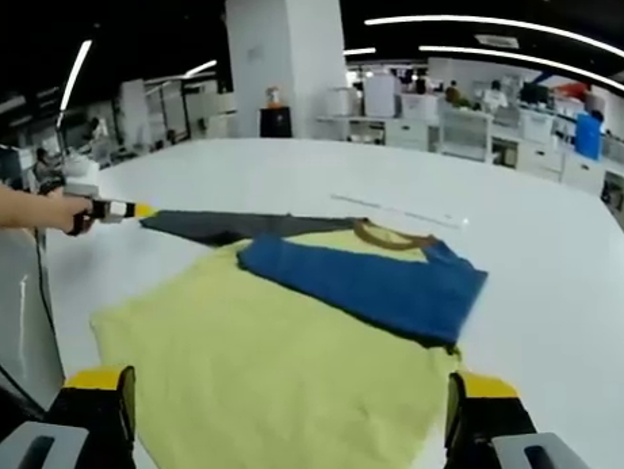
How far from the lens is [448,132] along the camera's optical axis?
2.010 metres

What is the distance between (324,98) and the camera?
3.031m

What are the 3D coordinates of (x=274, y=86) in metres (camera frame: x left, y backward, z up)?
(0.381, -2.809, 1.617)

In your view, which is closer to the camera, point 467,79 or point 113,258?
point 113,258

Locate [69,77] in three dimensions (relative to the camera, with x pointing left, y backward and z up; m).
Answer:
(4.087, -3.055, 2.792)

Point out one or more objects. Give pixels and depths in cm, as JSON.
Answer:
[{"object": "long-sleeved garment", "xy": [282, 346], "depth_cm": 25.5}, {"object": "white pillar", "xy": [282, 61], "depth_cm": 263.3}, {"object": "brown collar", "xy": [382, 237], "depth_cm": 42.6}, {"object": "thin pale strip", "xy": [425, 217], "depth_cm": 49.8}, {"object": "blue sleeve", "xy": [370, 286], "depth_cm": 32.1}]

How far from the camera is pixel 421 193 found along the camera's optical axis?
0.616 meters

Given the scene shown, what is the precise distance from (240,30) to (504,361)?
3.716 meters

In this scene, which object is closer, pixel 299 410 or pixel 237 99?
pixel 299 410

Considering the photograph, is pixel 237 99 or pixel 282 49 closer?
pixel 282 49

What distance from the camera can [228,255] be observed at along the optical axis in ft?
1.321

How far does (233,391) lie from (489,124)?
229.1cm

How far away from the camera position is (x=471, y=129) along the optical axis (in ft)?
6.127

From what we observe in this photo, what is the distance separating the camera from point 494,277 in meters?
0.325

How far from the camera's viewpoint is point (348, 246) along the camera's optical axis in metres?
0.412

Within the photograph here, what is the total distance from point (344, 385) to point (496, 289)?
0.230 m

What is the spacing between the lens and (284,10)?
7.647 feet

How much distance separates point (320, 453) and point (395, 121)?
2.491 metres
